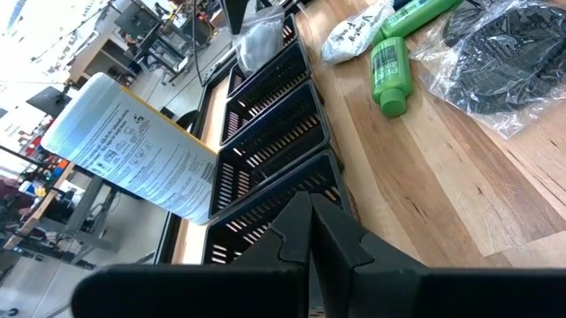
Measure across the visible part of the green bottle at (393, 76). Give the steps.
True span: about 3.7 cm
Endpoints: (371, 78), (410, 76)
Apparent span = sqrt((410 - 371)^2 + (78 - 76)^2) = 39 px
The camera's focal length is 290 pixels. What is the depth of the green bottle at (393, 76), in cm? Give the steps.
Distance from the camera = focal length * true span / apparent span = 290 * 3.7 / 39 = 27.5 cm
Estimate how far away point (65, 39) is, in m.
4.429
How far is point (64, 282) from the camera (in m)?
3.350
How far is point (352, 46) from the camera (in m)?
0.361
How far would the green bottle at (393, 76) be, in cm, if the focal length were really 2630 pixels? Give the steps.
Distance from the camera = focal length * true span / apparent span = 2630 * 3.7 / 39 = 249.5 cm
